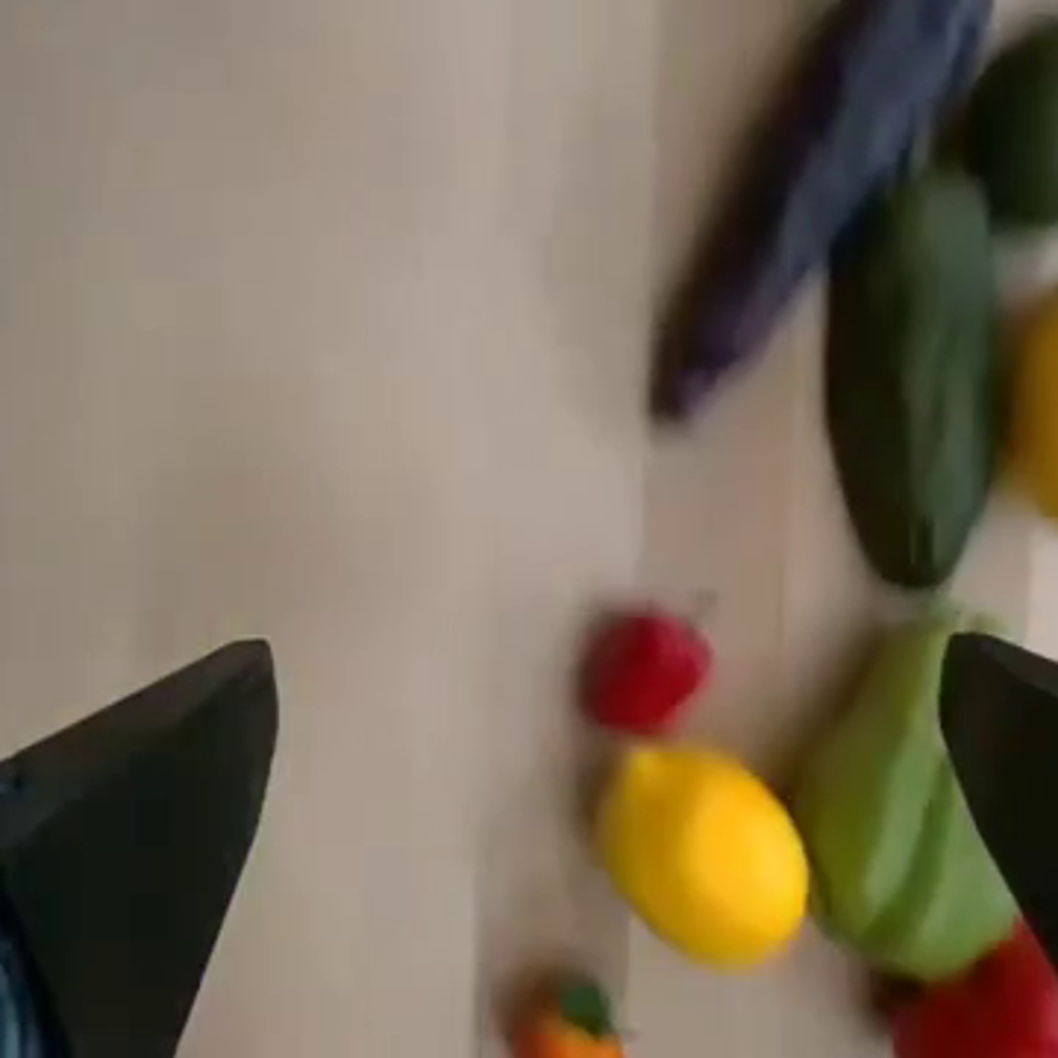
Q1. In a swap of the lemon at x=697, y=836 and the green pepper at x=912, y=900, is the lemon's trip across the image toward the left or right?
A1. Right

Q2. Is the green pepper at x=912, y=900's pixel column index in the image lower than the lemon's?
A2. No

